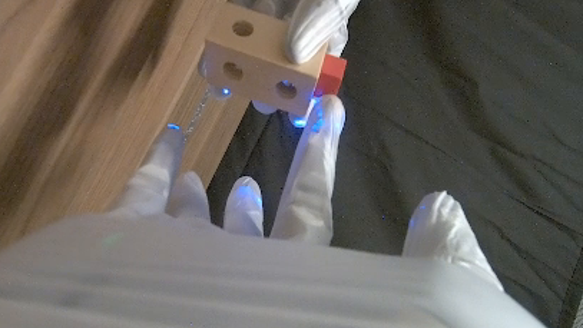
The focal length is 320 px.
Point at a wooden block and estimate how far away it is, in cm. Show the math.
Pixel: (248, 66)
Endpoints: (206, 39), (317, 77)
Size in pixels = sqrt((317 - 206)**2 + (77 - 39)**2) = 117 px
True size ~ 6.2 cm
Distance = focal length * true size / size in pixels = 320 * 6.2 / 117 = 17.0 cm
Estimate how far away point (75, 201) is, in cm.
25.8
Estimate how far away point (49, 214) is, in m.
0.235
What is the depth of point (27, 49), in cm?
16.3
